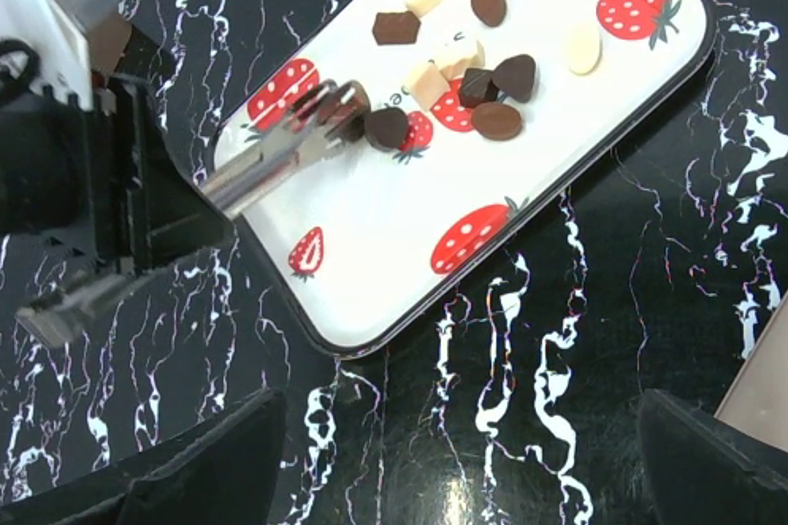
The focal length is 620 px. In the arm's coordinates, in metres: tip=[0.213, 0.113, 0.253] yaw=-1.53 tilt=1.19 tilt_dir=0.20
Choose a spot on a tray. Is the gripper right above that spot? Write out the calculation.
Tray: pixel (370, 232)
Where the gripper would land: (613, 468)
Gap right in the image ≈ -0.164 m
Gap up in the image ≈ 0.176 m
Image right, in the arm's axes = (cos(yaw), sin(yaw)) = (cos(-1.53), sin(-1.53)) = (0.041, -0.999)
Image up, in the arm's axes = (-sin(yaw), cos(yaw)) = (0.999, 0.041)
Move = gap right × image right + gap up × image up = -0.164 × (0.041, -0.999) + 0.176 × (0.999, 0.041) = (0.169, 0.171) m
Goal = tip + move = (0.213, 0.113) + (0.169, 0.171) = (0.382, 0.284) m
Distance to move = √(0.169² + 0.171²) = 0.240 m
Lined up (within 0.02 m)? 0.240 ≥ 0.02, so no
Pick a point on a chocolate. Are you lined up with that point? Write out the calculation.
Chocolate: pixel (394, 26)
Where the gripper would land: (613, 468)
Gap right in the image ≈ -0.143 m
Gap up in the image ≈ 0.347 m
Image right, in the arm's axes = (cos(yaw), sin(yaw)) = (cos(-1.53), sin(-1.53)) = (0.041, -0.999)
Image up, in the arm's axes = (-sin(yaw), cos(yaw)) = (0.999, 0.041)
Move = gap right × image right + gap up × image up = -0.143 × (0.041, -0.999) + 0.347 × (0.999, 0.041) = (0.341, 0.157) m
Goal = tip + move = (0.213, 0.113) + (0.341, 0.157) = (0.554, 0.270) m
Distance to move = √(0.341² + 0.157²) = 0.375 m
Lined up (within 0.02 m)? 0.375 ≥ 0.02, so no
